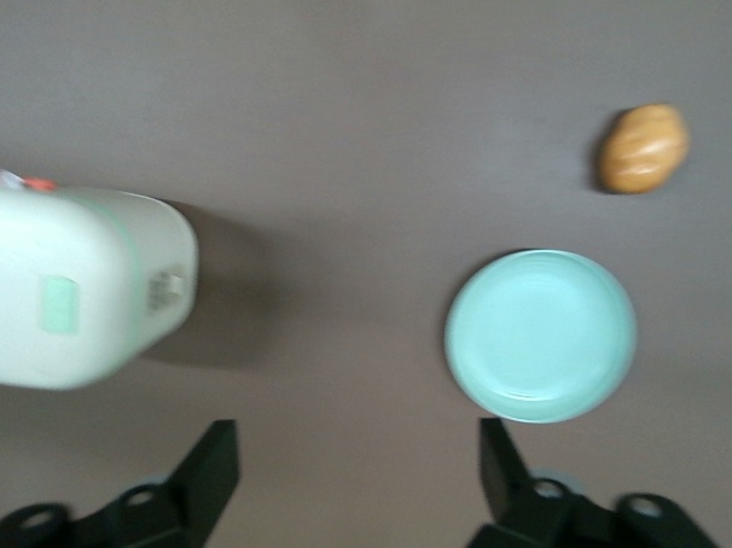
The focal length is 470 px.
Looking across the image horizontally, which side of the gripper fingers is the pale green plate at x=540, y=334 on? right
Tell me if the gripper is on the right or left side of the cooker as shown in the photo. right
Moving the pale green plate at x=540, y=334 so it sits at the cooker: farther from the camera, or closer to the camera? closer
